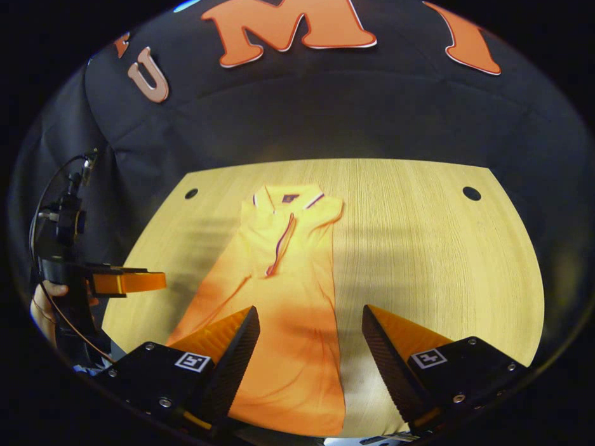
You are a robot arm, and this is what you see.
the point at (270, 110) depth (from camera) (m)	0.45
the point at (265, 277) camera range (m)	0.33
the point at (133, 240) or the point at (344, 308) farther away	point at (133, 240)
the point at (425, 323) or the point at (244, 180) farther away	point at (244, 180)
